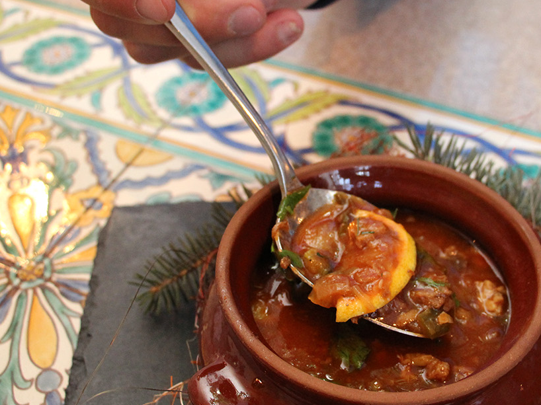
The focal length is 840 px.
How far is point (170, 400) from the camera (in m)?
0.334
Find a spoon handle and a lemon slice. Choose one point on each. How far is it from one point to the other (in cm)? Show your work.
Spoon handle: pixel (235, 95), depth: about 34.2 cm
Lemon slice: pixel (368, 266), depth: about 30.8 cm
Offset in the image plane: about 8.6 cm
Depth offset = 34.2 - 30.8 = 3.4 cm
Total distance = sqrt(offset in the image plane^2 + depth offset^2) = sqrt(8.6^2 + 3.4^2) = 9.2 cm
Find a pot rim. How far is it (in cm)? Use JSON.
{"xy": [382, 396], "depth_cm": 26.7}
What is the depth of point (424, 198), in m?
0.352
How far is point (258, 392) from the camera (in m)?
0.287
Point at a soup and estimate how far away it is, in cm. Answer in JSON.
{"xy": [382, 351], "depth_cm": 30.8}
